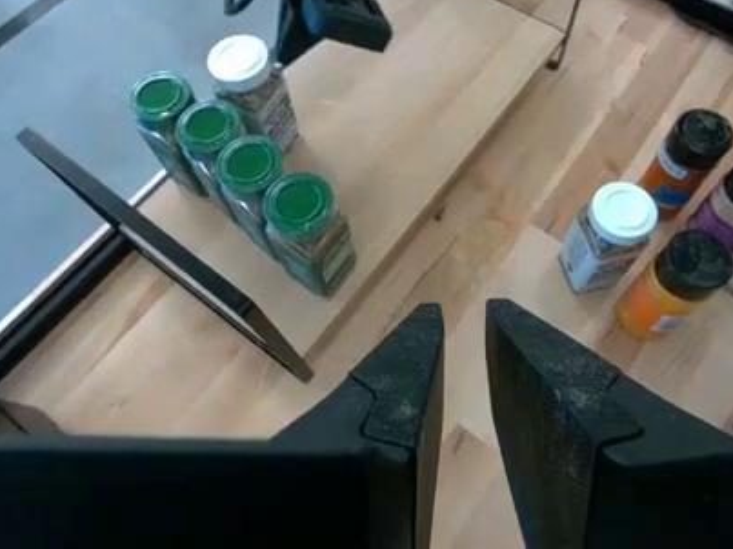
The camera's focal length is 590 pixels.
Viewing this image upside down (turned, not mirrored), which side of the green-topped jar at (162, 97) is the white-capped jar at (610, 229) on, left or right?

Left.

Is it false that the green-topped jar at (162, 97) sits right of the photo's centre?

Yes.

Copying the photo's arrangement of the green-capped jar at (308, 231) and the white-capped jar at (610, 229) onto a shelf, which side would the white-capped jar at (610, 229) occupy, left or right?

Right.

